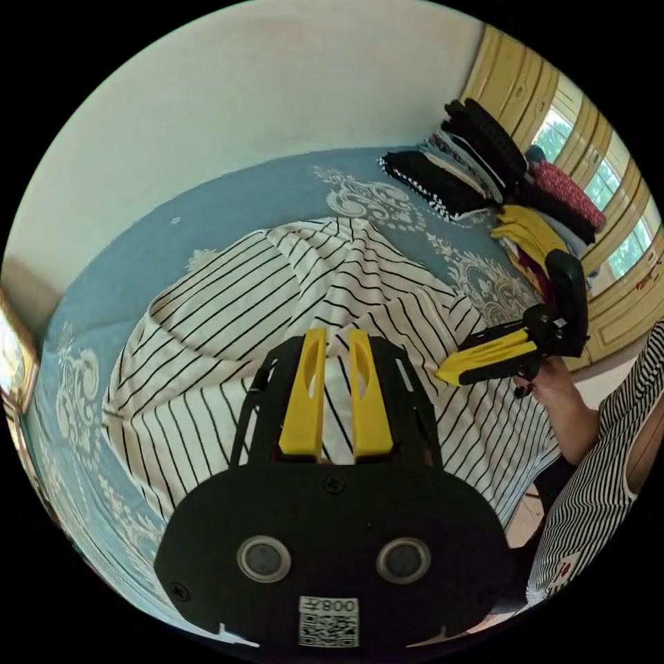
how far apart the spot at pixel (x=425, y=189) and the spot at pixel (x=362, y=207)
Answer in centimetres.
31.1 cm

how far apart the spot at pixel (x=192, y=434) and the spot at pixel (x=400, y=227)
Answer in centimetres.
60.5 cm

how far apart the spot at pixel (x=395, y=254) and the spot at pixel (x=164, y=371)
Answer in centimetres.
48.6 cm

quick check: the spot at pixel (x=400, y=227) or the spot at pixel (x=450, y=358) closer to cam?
the spot at pixel (x=450, y=358)

